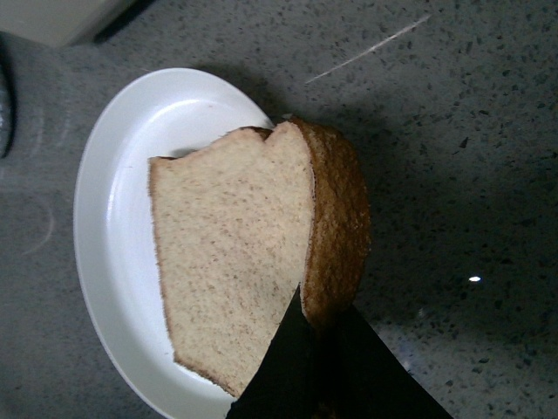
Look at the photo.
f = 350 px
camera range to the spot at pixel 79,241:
23.1 cm.
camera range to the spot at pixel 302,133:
8.9 cm.
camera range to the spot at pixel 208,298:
16.4 cm.
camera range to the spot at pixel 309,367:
6.7 cm.
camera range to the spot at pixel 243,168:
13.7 cm.
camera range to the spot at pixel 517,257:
11.2 cm.
